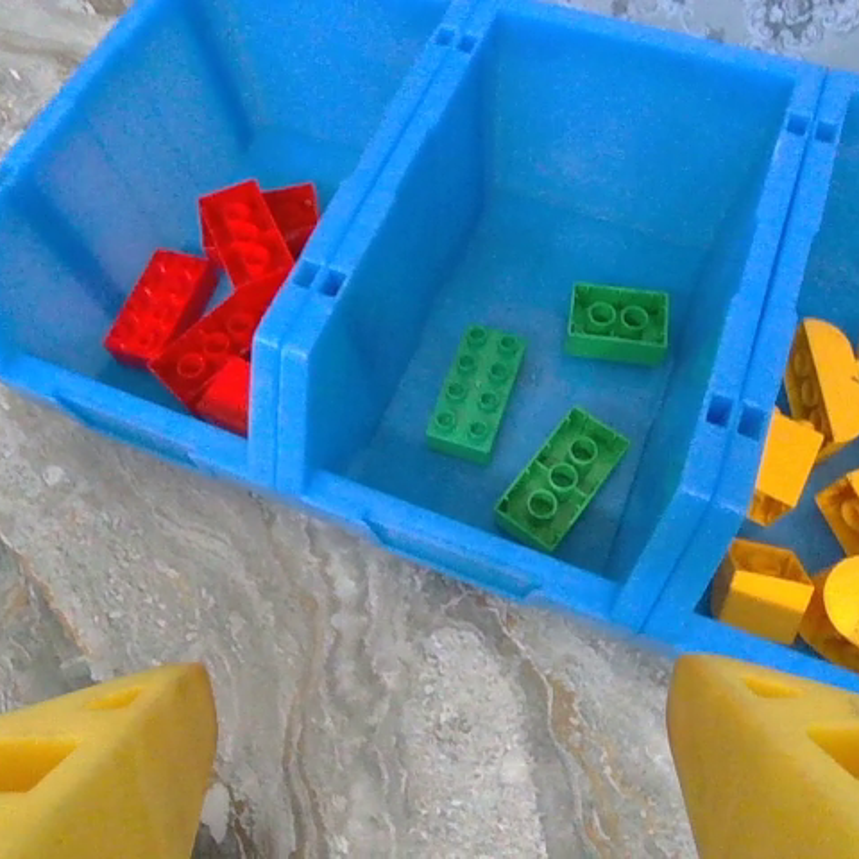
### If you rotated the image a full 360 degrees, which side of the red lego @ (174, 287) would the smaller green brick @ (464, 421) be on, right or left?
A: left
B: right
B

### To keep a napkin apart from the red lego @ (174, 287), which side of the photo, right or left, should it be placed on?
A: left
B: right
B

